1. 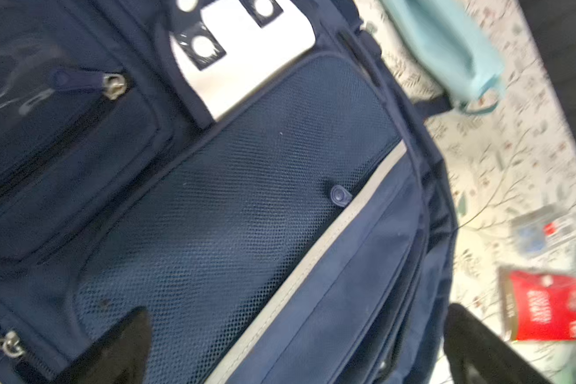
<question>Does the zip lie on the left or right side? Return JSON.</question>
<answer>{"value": "left"}</answer>
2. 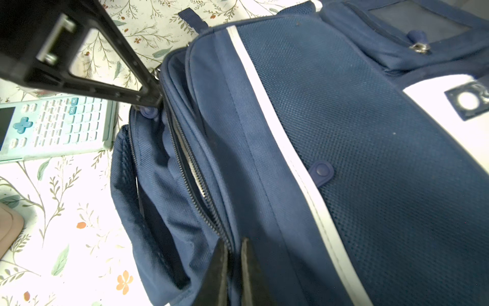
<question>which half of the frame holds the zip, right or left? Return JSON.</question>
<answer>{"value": "right"}</answer>
